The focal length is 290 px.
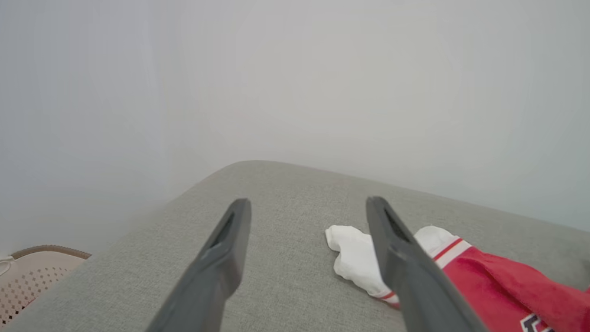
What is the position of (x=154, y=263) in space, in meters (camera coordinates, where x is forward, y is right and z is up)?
(0.309, -0.150, -0.105)

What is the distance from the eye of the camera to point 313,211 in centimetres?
40.3

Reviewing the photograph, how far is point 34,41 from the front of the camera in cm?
56.0

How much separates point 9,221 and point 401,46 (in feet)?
2.786

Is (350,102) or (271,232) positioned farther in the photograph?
(350,102)

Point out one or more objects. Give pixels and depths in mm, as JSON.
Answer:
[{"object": "garment", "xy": [583, 312], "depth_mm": 188}]

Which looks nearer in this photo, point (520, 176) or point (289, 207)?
point (289, 207)

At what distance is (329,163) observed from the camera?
0.705m

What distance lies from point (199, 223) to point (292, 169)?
220 mm

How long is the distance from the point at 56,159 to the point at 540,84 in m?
0.998

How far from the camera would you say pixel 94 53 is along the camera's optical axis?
66.9 cm

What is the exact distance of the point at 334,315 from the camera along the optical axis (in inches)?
9.90

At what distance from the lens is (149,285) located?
0.920ft

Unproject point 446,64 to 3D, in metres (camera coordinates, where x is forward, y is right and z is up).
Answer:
(0.561, 0.299, 0.201)

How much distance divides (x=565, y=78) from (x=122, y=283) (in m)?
0.765

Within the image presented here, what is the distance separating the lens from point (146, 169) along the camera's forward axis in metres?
0.863

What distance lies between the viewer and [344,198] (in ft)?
1.450

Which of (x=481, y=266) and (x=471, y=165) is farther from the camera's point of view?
(x=471, y=165)
